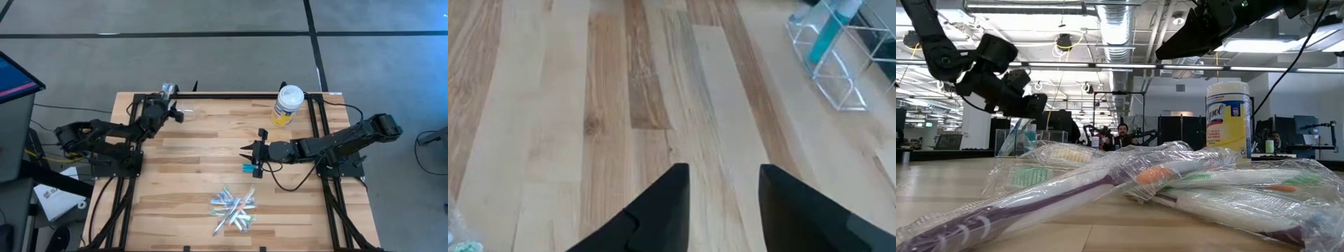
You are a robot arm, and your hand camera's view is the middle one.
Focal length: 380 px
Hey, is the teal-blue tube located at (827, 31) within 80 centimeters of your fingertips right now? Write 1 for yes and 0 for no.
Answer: 1
